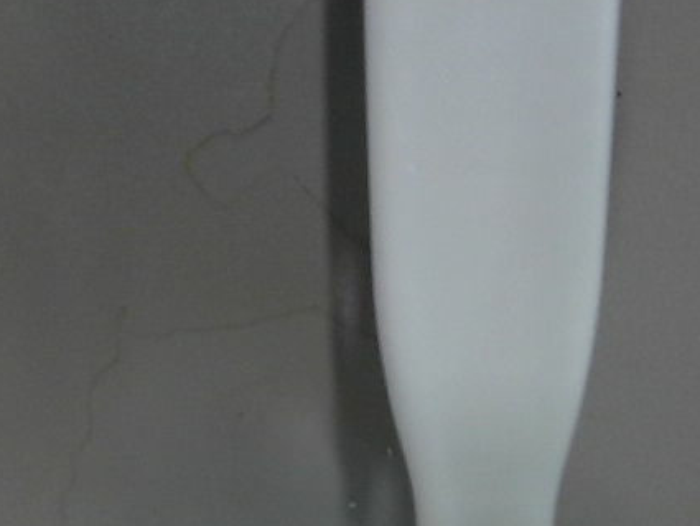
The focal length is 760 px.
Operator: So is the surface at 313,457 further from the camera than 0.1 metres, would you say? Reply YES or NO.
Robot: YES
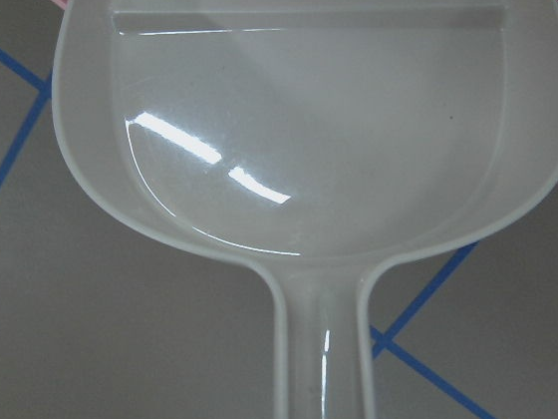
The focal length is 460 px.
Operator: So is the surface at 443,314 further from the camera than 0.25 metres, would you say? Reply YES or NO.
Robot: YES
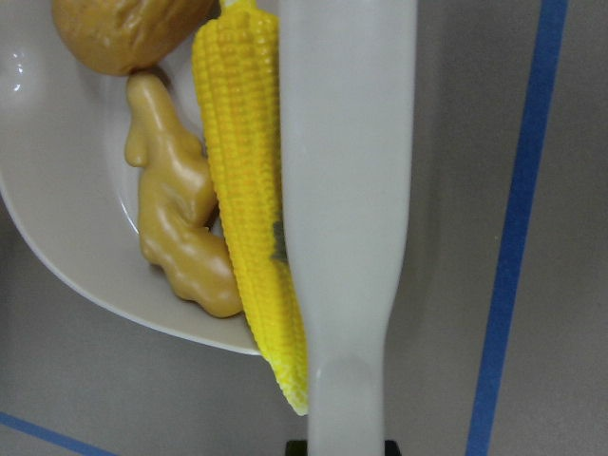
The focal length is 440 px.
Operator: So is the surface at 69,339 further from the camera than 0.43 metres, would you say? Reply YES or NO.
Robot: NO
